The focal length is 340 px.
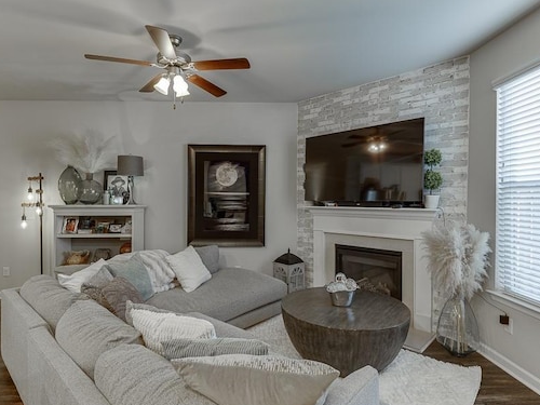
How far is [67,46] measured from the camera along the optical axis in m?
3.01

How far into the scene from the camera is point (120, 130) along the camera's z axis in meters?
4.72

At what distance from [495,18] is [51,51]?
373 cm

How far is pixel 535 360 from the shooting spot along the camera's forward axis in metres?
2.49

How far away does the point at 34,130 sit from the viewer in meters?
4.63

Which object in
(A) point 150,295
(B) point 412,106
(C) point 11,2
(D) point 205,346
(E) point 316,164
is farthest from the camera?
(E) point 316,164

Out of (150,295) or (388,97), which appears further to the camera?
(388,97)

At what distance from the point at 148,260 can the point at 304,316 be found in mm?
1659

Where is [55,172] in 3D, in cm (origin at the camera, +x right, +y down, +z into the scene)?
(-297, -42, 467)

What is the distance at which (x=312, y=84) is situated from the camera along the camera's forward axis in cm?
407

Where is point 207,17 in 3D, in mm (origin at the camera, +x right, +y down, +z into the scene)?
(-467, -1388, 2559)

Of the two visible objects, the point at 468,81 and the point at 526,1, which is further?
the point at 468,81

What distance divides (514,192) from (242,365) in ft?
8.87

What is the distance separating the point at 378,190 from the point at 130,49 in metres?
2.83

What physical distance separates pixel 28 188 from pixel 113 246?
139 centimetres

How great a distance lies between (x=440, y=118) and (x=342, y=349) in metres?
2.49

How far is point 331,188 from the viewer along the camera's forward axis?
4.20m

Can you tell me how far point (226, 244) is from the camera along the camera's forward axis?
4722mm

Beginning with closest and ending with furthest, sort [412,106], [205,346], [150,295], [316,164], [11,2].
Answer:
[205,346], [11,2], [150,295], [412,106], [316,164]

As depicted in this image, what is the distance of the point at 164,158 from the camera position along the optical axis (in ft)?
15.7

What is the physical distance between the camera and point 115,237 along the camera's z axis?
14.7 ft

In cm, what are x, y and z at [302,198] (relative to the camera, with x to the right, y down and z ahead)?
(45, -6, 475)

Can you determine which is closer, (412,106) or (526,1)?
(526,1)
